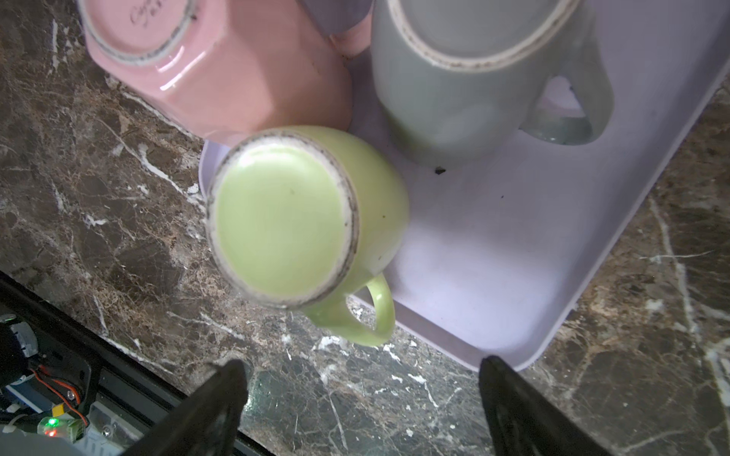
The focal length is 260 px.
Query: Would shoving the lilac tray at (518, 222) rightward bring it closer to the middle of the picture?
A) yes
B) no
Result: B) no
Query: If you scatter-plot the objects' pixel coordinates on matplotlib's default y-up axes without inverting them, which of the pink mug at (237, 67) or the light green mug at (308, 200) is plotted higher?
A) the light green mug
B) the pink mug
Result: A) the light green mug
